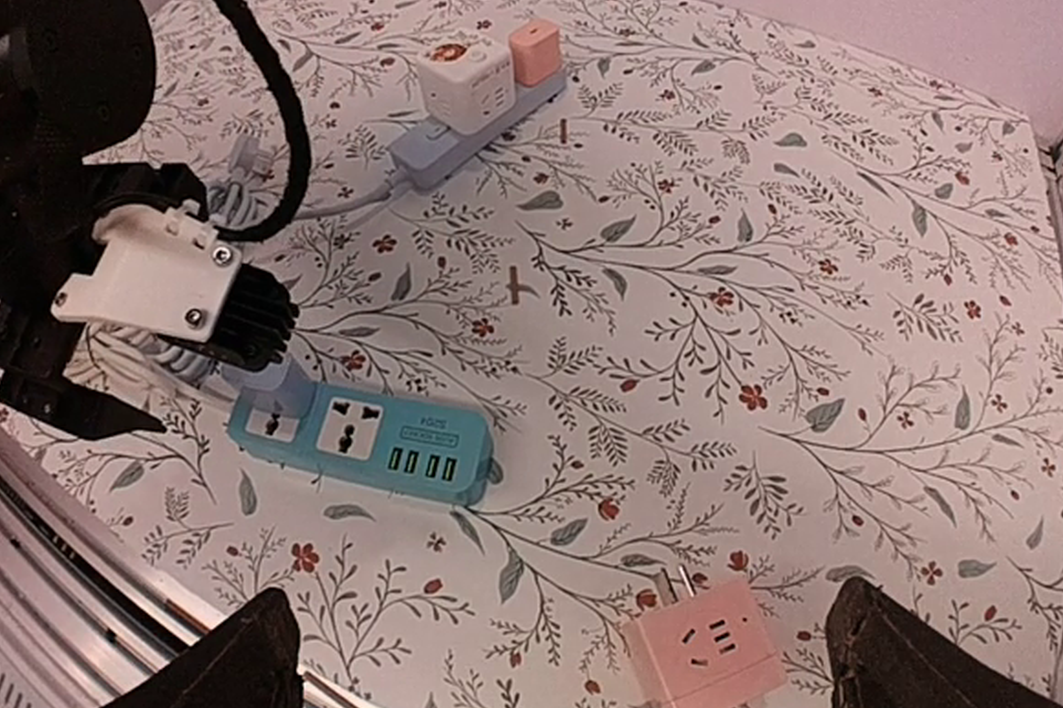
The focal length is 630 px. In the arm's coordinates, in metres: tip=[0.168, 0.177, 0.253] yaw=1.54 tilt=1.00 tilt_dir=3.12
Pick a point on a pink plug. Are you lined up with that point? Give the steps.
Pink plug: at (705, 657)
Where the gripper would land if lowered straight down: (571, 652)
Error right in the picture ~ 0.060 m
Error up in the picture ~ -0.007 m
Picture right, in the arm's axes = (cos(yaw), sin(yaw)) = (cos(1.54), sin(1.54)) = (0.031, 1.000)
Picture up, in the arm's axes = (-sin(yaw), cos(yaw)) = (-1.000, 0.031)
Move = error right * picture right + error up * picture up = 0.060 * (0.031, 1.000) + (-0.007) * (-1.000, 0.031) = (0.009, 0.060) m
Goal = tip + move = (0.168, 0.177) + (0.009, 0.060) = (0.177, 0.237) m
Length of the move = sqrt(0.009**2 + 0.060**2) = 0.061 m
Lined up (within 0.02 m)? 0.061 >= 0.02, so no
